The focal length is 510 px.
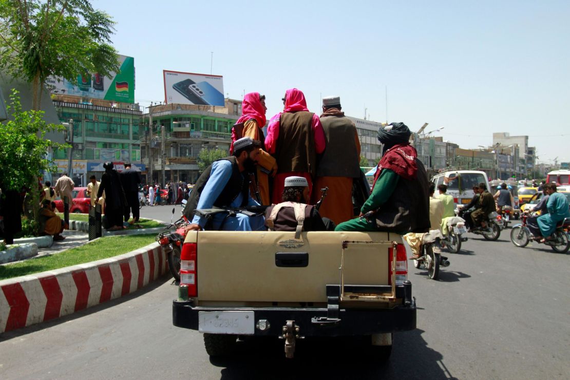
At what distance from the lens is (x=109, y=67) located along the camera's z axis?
1720 cm

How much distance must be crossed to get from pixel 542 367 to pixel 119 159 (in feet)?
208

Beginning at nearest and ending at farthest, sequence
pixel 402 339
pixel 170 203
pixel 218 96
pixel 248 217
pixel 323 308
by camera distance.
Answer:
1. pixel 323 308
2. pixel 248 217
3. pixel 402 339
4. pixel 170 203
5. pixel 218 96

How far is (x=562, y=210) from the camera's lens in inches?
508

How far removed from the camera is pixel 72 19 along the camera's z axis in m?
14.7

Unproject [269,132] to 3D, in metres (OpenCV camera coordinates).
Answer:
(-0.18, -0.66, 5.88)

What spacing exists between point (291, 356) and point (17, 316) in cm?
367

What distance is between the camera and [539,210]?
13508 millimetres

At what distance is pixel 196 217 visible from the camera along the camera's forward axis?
14.6 feet

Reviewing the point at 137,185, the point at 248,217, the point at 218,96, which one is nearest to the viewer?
the point at 248,217

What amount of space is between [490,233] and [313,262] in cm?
1355

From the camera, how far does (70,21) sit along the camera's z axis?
577 inches

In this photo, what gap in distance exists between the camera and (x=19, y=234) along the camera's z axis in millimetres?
11422

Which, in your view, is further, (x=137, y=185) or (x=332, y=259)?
(x=137, y=185)

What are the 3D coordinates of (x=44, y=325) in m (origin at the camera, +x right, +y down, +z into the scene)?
(-2.79, 1.57, 5.96)

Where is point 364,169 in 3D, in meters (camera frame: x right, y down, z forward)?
(6.78, -1.76, 43.47)

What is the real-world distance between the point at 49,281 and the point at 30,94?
562 inches

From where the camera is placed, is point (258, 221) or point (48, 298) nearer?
point (258, 221)

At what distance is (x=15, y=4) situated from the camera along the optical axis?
14.3 m

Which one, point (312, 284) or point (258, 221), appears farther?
point (258, 221)

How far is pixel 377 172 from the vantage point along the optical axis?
443 cm

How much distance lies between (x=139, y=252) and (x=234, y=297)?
16.0 ft

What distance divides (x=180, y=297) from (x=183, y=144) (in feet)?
228
